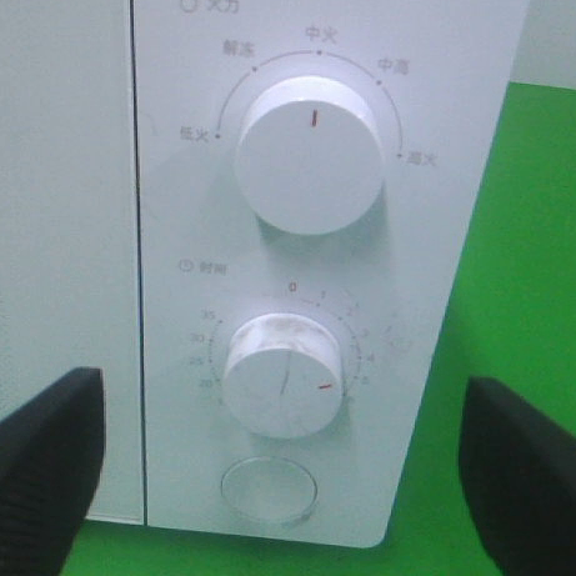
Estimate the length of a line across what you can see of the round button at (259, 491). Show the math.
True size ≈ 3.5 cm
Endpoints: (221, 491), (316, 491)
Size in pixels = 316 − 221 = 95 px
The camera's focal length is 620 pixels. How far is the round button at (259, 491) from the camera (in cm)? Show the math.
Depth = focal length × true size / size in pixels = 620 × 3.5 / 95 = 22.8 cm
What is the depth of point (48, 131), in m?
0.17
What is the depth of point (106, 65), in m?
0.16
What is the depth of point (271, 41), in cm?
15.2
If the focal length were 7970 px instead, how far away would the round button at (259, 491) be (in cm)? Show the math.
Depth = focal length × true size / size in pixels = 7970 × 3.5 / 95 = 293.6 cm
